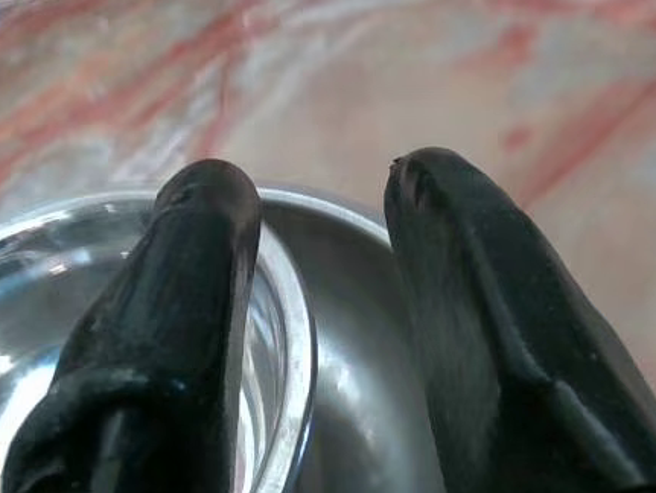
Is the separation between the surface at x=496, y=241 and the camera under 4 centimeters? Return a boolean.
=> False
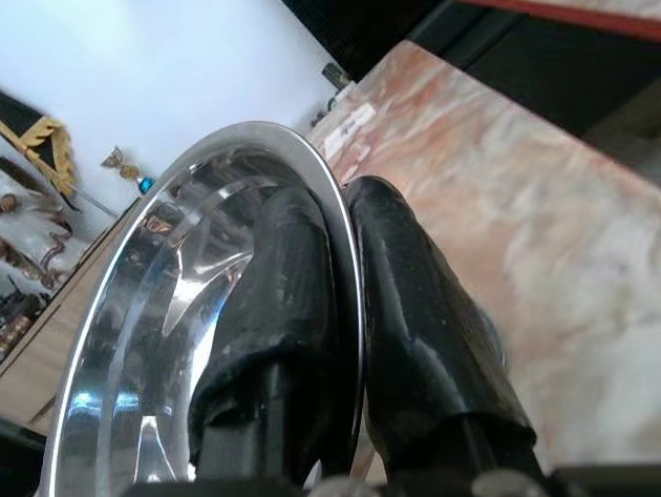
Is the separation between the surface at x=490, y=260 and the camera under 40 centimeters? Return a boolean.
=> True
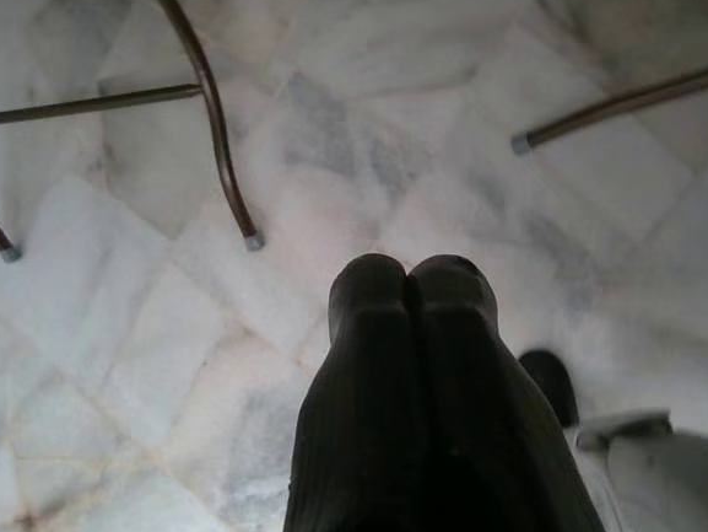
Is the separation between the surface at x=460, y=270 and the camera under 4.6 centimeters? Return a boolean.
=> False
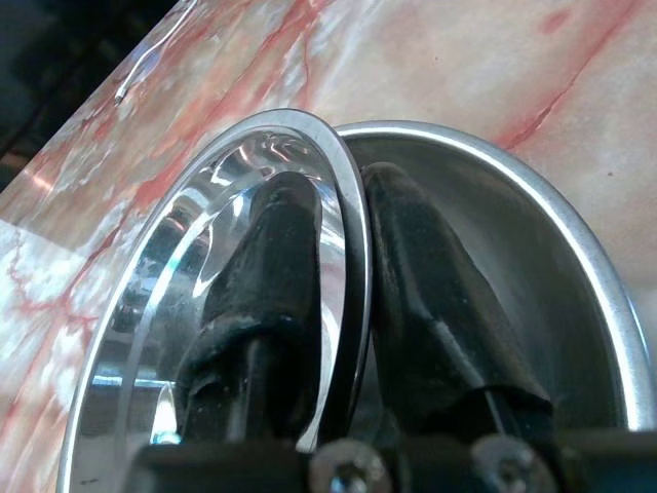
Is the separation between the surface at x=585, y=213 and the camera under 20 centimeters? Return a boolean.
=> True
